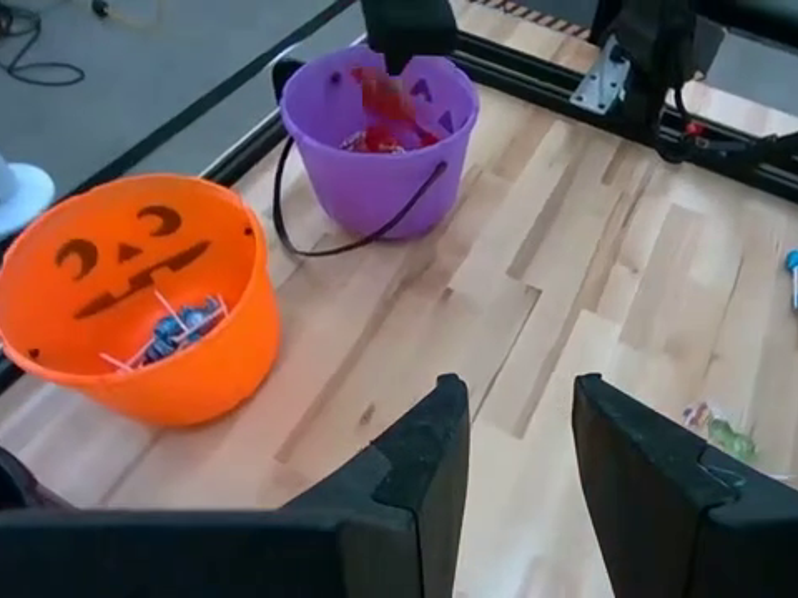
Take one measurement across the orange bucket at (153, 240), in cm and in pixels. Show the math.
Physical size ≈ 18.0 cm
Edges: (98, 401), (195, 178)
Apparent size = √((195 − 98)² + (401 − 178)²) = 243 px
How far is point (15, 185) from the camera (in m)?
1.56
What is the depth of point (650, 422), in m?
0.08
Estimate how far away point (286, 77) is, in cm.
68.3
